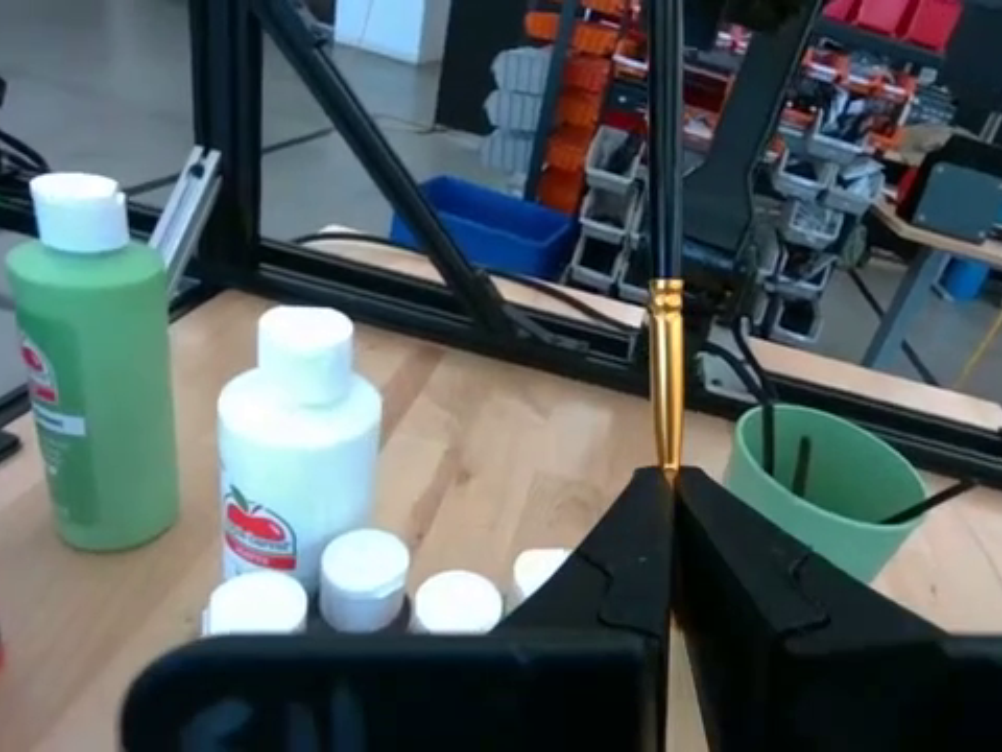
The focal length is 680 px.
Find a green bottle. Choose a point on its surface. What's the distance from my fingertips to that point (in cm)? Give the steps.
Where the fingertips would meet: at (666, 497), depth: about 10.9 cm
Green bottle: at (90, 377), depth: about 26.2 cm
Ahead = object depth - fingertip depth = 26.2 - 10.9 = 15.3 cm
Right of the fingertips: about -20.9 cm
Down from the fingertips: about -2.0 cm
Straight-line distance = sqrt(ahead^2 + right^2 + down^2) = sqrt(15.3^2 + (-20.9)^2 + (-2.0)^2) = 26.0 cm
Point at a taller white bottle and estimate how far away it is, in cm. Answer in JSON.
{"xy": [303, 471], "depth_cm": 20.7}
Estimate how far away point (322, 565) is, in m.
0.21
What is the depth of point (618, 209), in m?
2.15
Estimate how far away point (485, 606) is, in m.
0.21
